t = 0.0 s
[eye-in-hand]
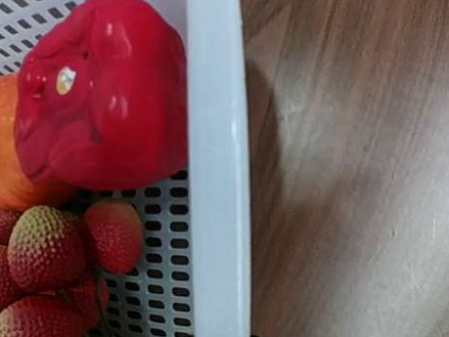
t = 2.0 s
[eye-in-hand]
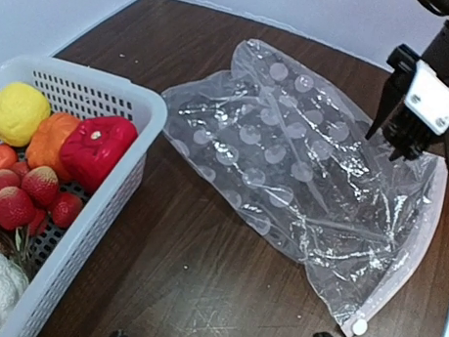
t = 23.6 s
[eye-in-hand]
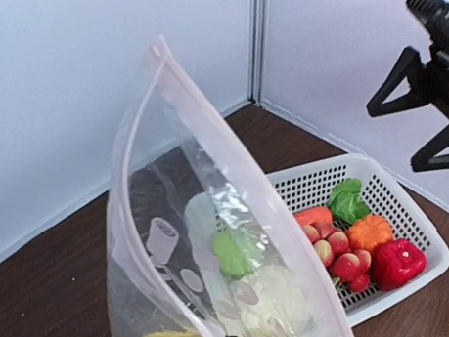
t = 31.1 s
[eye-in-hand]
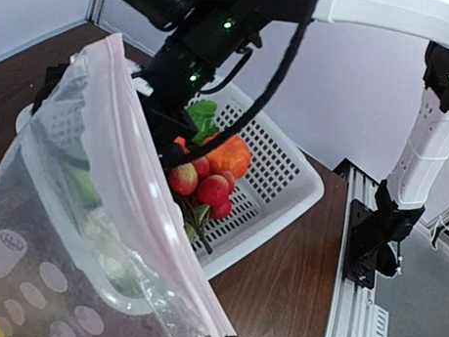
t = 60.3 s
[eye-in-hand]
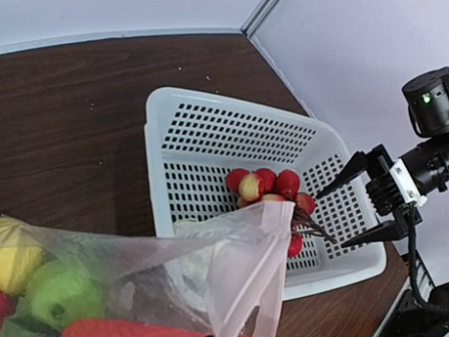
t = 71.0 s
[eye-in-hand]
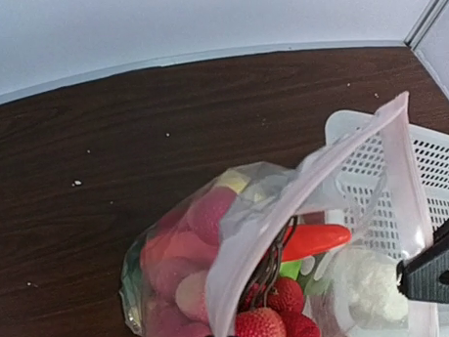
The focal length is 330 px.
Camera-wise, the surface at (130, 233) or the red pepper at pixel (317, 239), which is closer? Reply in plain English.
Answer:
Looks like the red pepper at pixel (317, 239).
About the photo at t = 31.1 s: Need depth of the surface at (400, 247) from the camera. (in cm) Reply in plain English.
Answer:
Its depth is about 62.4 centimetres.
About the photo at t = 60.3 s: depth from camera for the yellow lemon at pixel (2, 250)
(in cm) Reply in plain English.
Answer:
Maybe 23.6 centimetres.
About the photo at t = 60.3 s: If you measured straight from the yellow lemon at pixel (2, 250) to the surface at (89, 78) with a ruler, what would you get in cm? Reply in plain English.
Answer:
Close to 31.9 centimetres.
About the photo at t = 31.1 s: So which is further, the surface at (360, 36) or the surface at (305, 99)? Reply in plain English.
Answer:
The more distant is the surface at (305, 99).
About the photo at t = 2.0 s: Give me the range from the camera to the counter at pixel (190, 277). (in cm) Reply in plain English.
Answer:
That's 30.2 centimetres.
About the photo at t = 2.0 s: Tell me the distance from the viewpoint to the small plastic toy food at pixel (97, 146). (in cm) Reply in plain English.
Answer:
The depth is 28.1 centimetres.
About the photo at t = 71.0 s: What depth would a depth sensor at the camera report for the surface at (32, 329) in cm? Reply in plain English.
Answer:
Its depth is about 29.7 centimetres.
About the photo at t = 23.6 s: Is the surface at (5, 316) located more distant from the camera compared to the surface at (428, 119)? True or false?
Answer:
false
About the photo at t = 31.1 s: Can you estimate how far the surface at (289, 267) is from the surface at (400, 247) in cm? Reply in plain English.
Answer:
Straight line: 32.2 centimetres.
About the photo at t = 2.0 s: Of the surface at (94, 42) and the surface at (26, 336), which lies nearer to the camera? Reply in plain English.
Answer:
It's the surface at (26, 336).
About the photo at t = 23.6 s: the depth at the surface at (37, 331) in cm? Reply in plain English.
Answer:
It's roughly 42.0 centimetres from the lens.
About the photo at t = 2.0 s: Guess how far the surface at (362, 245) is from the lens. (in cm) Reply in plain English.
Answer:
About 31.2 centimetres from the camera.
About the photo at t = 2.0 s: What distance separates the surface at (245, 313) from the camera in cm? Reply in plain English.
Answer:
Somewhere near 28.2 centimetres.
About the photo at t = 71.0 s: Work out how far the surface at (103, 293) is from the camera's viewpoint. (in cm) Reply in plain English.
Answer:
33.4 centimetres from the camera.
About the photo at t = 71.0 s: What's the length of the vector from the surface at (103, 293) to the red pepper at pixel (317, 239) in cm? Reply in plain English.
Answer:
Around 27.8 centimetres.
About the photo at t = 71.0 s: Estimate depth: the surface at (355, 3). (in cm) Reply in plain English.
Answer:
Roughly 55.5 centimetres from the viewpoint.
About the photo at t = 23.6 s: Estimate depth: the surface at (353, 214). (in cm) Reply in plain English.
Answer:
I'd estimate 57.2 centimetres.
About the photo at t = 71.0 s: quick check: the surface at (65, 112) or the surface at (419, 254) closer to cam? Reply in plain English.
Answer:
The surface at (419, 254) is closer.
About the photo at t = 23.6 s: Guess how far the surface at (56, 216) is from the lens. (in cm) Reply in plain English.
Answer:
Roughly 59.5 centimetres from the viewpoint.
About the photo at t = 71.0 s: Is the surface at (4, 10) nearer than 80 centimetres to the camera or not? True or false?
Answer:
true
